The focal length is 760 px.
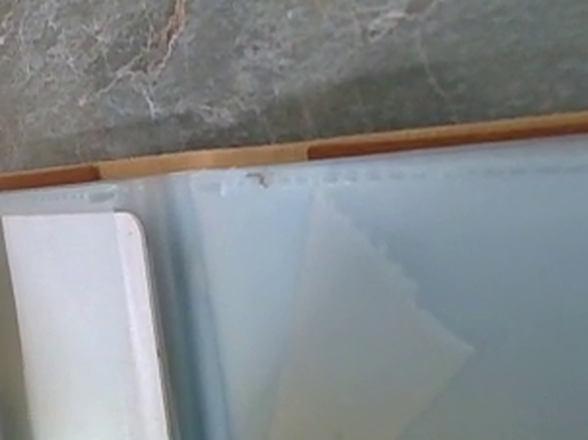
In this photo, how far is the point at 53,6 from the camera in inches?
4.57

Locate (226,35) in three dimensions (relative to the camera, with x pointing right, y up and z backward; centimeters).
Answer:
(-0.8, 2.2, -9.3)

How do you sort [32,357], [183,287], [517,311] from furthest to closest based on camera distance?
[32,357] → [183,287] → [517,311]

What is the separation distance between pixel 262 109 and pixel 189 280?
0.022 meters

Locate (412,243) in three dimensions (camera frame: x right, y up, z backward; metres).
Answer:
(0.011, -0.002, -0.072)

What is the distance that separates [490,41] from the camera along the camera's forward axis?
0.236 ft

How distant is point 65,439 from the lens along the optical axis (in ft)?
0.364

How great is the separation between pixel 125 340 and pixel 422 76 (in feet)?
0.162

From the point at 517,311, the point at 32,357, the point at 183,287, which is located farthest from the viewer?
the point at 32,357

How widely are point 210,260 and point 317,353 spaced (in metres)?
0.017

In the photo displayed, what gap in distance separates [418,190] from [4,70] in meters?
0.088

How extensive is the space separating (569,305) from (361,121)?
29 mm

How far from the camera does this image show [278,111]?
0.295 feet

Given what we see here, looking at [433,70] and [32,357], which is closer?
[433,70]

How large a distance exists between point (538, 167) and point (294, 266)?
0.088 ft

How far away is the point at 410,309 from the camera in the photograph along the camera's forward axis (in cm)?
7.3

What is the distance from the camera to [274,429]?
85 mm

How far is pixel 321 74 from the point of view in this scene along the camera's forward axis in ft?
0.278

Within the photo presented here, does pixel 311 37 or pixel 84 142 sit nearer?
pixel 311 37

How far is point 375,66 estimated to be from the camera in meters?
0.080

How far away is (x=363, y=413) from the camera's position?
7.8cm

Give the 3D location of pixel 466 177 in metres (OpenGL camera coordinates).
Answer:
(0.015, 0.004, -0.068)

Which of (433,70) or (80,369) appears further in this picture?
(80,369)
